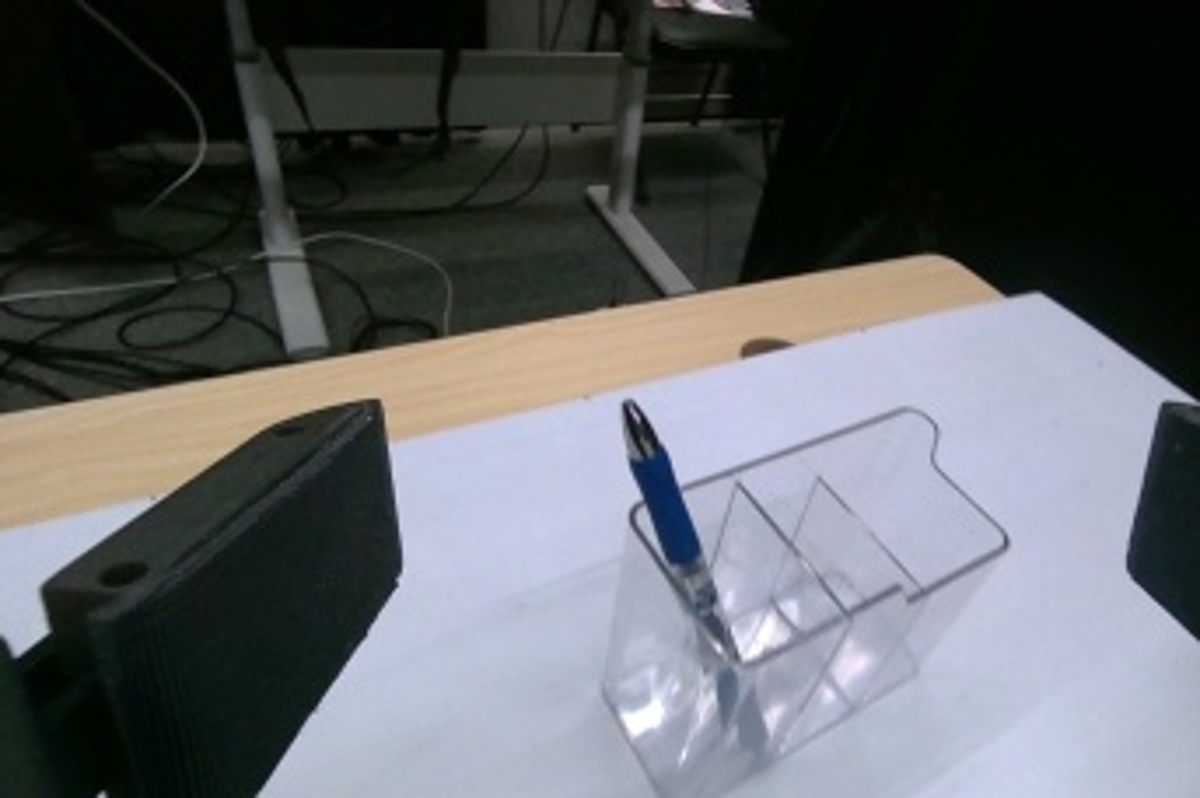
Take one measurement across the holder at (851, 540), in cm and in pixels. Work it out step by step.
True span ≈ 15.0 cm
Edges: (605, 694), (952, 484)
Apparent span = √((952 - 605)² + (694 - 484)²) = 406 px
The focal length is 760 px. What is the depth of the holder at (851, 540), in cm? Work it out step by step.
Depth = focal length · true span / apparent span = 760 · 15.0 / 406 = 28.1 cm
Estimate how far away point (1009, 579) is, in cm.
37.1
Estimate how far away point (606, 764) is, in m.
0.27
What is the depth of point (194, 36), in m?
1.48
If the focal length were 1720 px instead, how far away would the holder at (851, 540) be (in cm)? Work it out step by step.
Depth = focal length · true span / apparent span = 1720 · 15.0 / 406 = 63.5 cm
